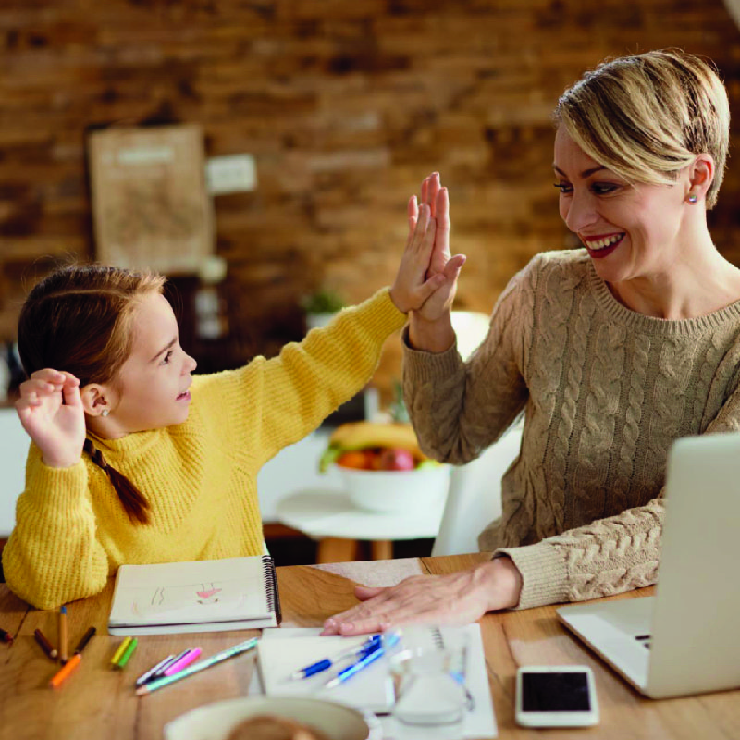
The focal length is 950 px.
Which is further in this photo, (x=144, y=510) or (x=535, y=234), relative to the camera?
(x=535, y=234)

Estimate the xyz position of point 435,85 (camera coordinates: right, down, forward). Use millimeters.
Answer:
(313, -1366, 4562)

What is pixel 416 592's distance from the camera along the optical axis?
1.11 m

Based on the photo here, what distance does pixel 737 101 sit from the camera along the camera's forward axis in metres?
4.58

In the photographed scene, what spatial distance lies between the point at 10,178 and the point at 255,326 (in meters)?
1.38

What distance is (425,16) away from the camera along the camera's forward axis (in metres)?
4.50

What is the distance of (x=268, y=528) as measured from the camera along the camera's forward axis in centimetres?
358

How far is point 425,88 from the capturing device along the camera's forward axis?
179 inches

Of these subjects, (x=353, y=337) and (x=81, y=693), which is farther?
(x=353, y=337)

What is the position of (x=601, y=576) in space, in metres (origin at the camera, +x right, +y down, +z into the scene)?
(0.28, 0.25, 1.16)

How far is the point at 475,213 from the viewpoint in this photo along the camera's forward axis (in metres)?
4.65

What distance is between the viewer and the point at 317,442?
3951 millimetres

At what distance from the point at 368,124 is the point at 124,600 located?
374 centimetres

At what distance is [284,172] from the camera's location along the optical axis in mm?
4605

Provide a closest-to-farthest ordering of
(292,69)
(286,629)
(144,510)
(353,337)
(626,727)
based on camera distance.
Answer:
(626,727)
(286,629)
(144,510)
(353,337)
(292,69)

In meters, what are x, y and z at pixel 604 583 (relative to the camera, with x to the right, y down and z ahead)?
(0.29, 0.26, 1.16)

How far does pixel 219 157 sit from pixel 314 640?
3.86m

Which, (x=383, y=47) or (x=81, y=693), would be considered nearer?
(x=81, y=693)

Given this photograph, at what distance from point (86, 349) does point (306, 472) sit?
2654 millimetres

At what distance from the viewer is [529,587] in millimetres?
1127

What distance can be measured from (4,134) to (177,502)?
3792 millimetres

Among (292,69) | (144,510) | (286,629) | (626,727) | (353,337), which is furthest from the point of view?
(292,69)

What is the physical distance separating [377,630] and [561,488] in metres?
0.58
